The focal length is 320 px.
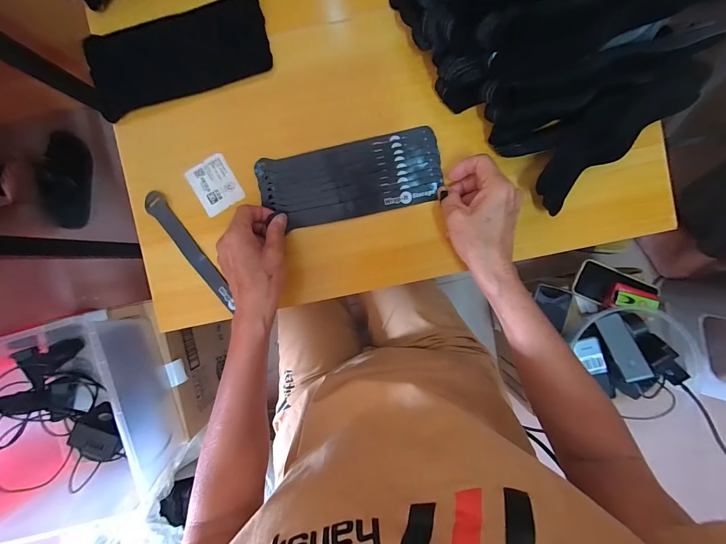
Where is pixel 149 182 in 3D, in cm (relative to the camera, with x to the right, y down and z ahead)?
(-24.4, -10.2, 36.3)

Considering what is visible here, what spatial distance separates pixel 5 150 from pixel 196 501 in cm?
107.4

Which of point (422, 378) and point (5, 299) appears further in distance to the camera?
point (5, 299)

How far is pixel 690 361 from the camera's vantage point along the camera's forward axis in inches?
31.01

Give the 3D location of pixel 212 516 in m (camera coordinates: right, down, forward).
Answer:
(-0.130, 0.212, 0.275)

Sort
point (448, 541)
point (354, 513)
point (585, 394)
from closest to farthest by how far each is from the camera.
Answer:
point (448, 541)
point (354, 513)
point (585, 394)

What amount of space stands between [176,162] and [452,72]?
12.32 inches

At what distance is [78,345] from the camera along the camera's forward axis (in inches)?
24.05

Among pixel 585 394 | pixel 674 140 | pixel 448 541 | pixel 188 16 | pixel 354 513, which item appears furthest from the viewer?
pixel 674 140

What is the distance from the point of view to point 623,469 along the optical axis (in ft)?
0.791

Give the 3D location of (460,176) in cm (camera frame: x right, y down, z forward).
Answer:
(10.1, -9.9, 32.7)

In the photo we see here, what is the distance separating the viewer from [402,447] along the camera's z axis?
0.248 metres

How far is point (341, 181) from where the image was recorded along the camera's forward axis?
1.180 ft

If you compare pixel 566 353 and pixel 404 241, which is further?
pixel 404 241

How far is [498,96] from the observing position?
0.307m

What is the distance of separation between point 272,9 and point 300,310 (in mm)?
364

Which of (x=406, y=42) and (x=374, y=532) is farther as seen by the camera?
(x=406, y=42)

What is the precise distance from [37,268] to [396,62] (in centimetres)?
110.2

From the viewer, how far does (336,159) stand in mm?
361

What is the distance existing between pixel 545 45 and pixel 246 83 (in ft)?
0.996

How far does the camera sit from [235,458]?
29.3cm

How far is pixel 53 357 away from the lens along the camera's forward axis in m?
0.592

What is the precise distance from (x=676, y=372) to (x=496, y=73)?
0.654m
